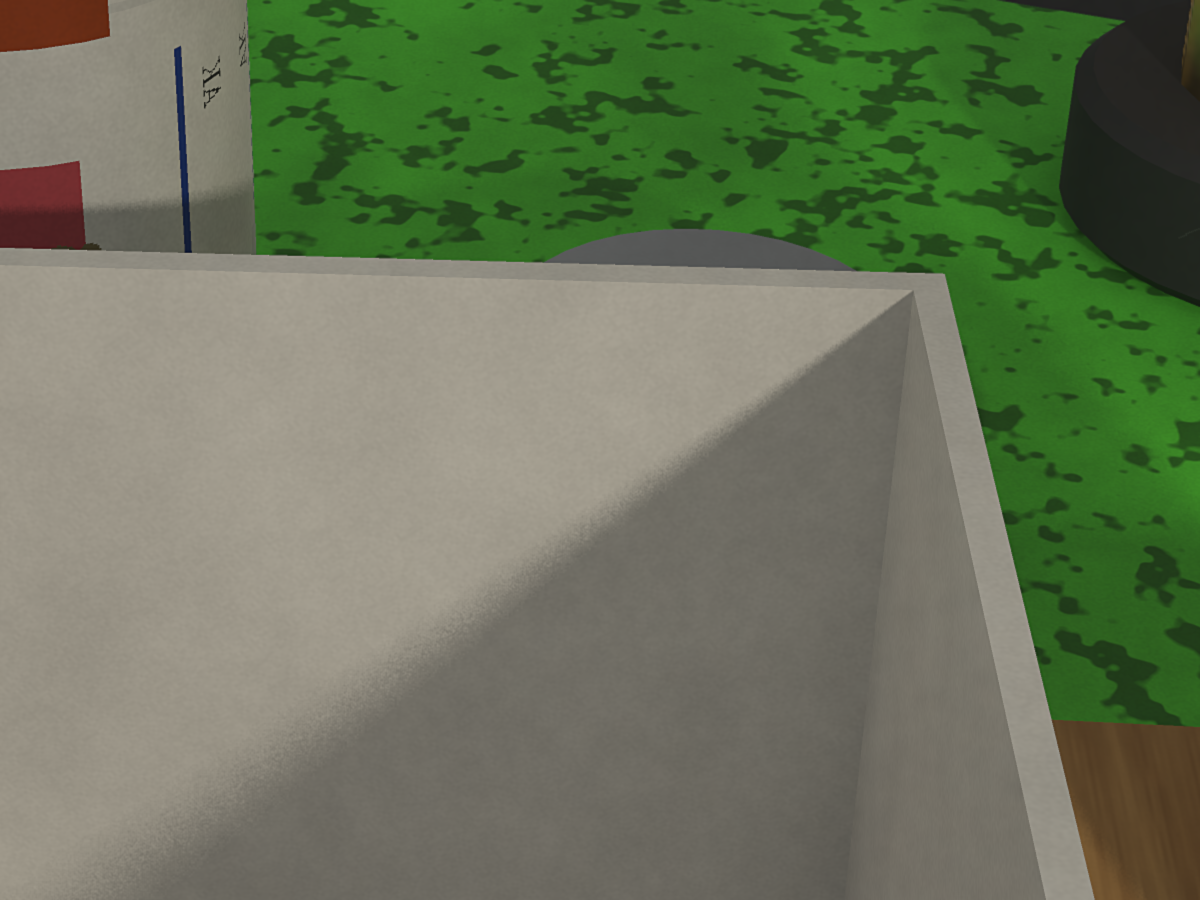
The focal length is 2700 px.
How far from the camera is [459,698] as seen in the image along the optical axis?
15.42 inches

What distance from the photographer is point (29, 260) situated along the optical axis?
1.160ft

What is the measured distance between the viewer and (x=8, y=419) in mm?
365

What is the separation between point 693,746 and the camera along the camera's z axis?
39.7 cm

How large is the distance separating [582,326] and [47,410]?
0.241 feet

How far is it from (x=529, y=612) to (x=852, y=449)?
0.052 metres

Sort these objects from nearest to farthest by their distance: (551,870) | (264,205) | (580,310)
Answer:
1. (580,310)
2. (551,870)
3. (264,205)

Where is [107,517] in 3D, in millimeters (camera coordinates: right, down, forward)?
(-68, 9, 374)

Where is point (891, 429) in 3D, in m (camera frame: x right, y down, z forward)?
(0.040, -0.003, 0.367)

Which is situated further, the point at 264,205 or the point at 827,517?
the point at 264,205

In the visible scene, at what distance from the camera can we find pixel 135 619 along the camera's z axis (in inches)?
15.09

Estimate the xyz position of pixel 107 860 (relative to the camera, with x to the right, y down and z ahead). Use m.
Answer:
(-0.074, 0.062, 0.408)

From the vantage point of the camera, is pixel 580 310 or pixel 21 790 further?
pixel 21 790

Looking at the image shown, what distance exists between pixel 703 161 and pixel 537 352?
29.9 centimetres

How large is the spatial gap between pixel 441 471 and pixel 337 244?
0.248 m

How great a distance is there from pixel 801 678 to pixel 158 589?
0.093m

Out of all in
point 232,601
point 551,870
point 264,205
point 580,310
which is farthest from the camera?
point 264,205

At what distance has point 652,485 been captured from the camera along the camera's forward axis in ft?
1.220

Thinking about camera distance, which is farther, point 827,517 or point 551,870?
point 551,870

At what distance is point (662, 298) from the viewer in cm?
35.6

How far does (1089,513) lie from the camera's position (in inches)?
20.83

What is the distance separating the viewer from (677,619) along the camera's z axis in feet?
1.261
